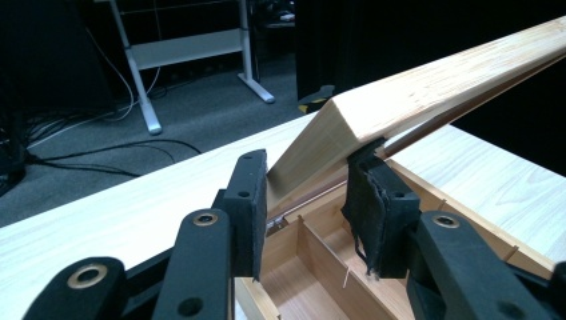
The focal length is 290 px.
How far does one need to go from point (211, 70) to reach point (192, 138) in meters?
0.981

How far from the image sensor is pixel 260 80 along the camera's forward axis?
2252 mm

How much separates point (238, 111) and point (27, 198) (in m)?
1.147

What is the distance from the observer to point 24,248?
0.348m

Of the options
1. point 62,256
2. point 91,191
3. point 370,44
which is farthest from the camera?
point 370,44

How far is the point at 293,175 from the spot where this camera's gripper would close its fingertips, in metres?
0.011

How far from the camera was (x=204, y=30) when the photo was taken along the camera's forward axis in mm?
1906

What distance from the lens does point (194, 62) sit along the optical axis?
229.0cm

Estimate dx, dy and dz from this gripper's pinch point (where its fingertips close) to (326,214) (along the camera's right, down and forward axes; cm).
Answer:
(3.7, 5.1, 19.9)

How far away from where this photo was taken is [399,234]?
0.076m

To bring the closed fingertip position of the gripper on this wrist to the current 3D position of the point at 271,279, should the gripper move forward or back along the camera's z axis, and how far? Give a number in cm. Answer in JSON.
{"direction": "forward", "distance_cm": 19.8}

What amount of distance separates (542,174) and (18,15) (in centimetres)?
207.5

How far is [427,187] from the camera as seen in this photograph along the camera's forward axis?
1.031 ft

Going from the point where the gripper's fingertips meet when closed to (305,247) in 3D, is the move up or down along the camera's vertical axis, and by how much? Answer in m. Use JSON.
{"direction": "down", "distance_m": 0.084}

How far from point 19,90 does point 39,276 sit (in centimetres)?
189.9

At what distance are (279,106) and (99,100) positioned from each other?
1.089m

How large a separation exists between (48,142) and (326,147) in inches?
79.83

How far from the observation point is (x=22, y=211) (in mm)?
1214

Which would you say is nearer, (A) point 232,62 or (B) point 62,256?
(B) point 62,256

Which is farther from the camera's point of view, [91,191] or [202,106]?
[202,106]

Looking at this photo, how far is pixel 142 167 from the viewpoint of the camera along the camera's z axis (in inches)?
56.82

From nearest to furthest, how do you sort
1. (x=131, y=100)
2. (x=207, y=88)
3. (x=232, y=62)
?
(x=131, y=100), (x=207, y=88), (x=232, y=62)

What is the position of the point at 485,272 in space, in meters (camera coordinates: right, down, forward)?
(0.038, 0.021, 0.054)

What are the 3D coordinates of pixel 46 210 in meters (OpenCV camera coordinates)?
(-1.005, 0.211, 1.218)

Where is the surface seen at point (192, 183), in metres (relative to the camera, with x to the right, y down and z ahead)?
(-0.136, 0.035, 0.438)

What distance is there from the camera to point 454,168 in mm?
456

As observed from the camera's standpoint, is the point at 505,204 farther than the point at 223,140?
No
